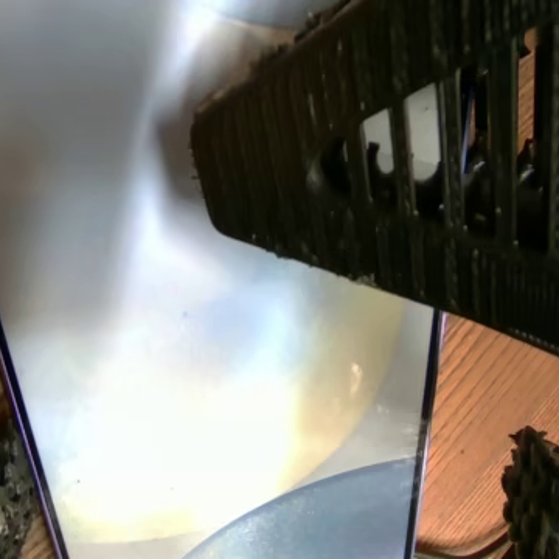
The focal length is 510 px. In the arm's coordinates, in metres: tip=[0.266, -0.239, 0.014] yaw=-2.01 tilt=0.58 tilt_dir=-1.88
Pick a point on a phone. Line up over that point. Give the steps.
Phone: at (219, 373)
Spot straight below the gripper: (209, 389)
Error right in the image ≈ 0.003 m
Error up in the image ≈ 0.004 m
Image right, in the arm's axes = (cos(yaw), sin(yaw)) = (cos(-2.01), sin(-2.01)) = (-0.425, -0.905)
Image up, in the arm's axes = (-sin(yaw), cos(yaw)) = (0.905, -0.425)
Move = error right × image right + error up × image up = 0.003 × (-0.425, -0.905) + 0.004 × (0.905, -0.425) = (0.002, -0.004) m
New position = tip + move = (0.266, -0.239) + (0.002, -0.004) = (0.268, -0.243) m
Length of the move = √(0.002² + (-0.004)²) = 0.004 m
Lined up before the move (within 0.02 m)? 0.004 < 0.02, so yes
